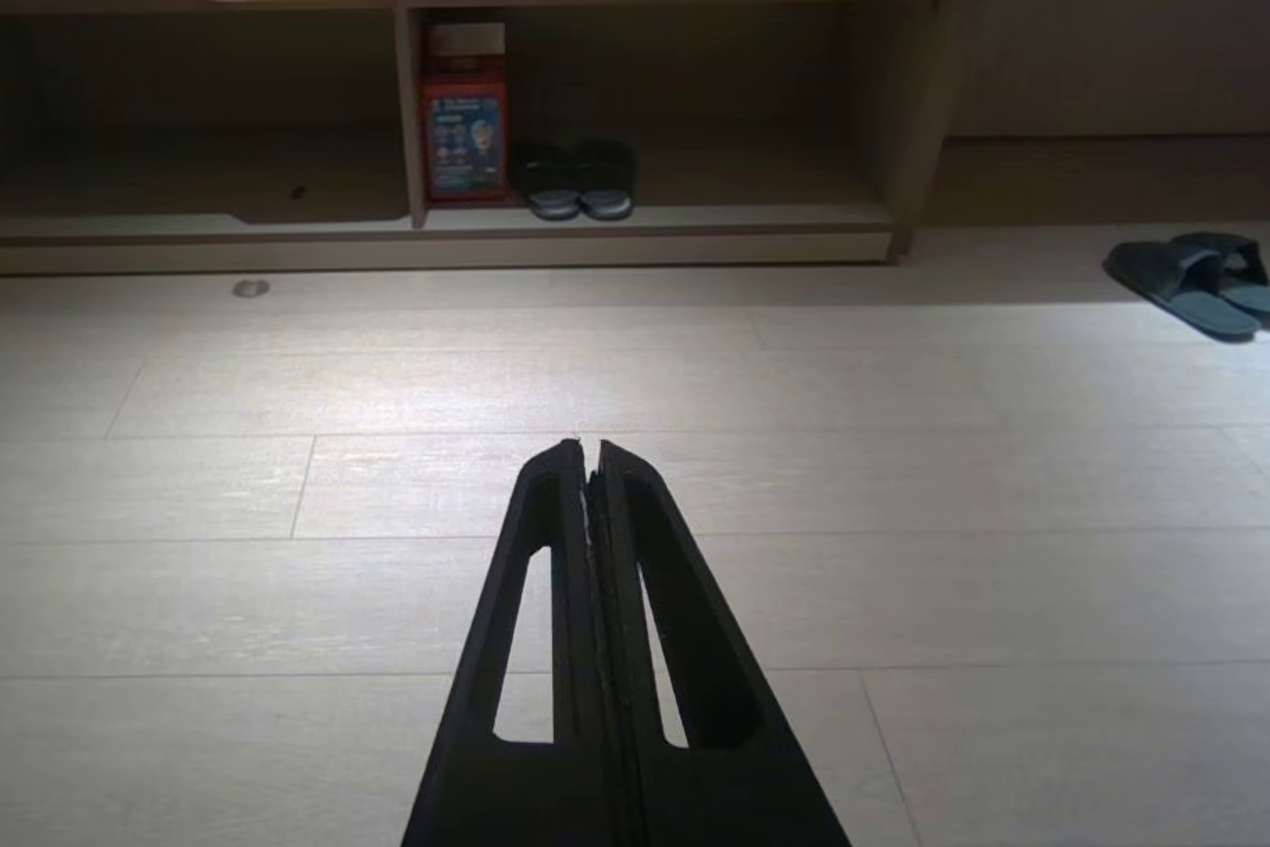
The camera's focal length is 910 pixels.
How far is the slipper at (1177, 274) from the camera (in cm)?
136.5
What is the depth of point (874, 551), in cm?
104.5
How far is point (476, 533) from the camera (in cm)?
107.4
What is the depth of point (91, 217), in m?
1.539
